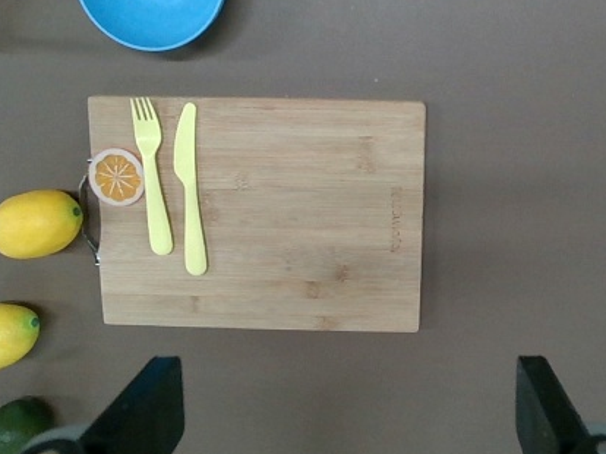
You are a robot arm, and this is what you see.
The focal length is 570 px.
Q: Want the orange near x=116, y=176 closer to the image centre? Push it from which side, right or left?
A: Left
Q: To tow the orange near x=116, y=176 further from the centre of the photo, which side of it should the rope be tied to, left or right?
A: Left
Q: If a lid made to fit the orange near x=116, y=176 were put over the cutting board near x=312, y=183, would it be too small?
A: Yes
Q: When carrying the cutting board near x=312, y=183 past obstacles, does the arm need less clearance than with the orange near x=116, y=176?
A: No
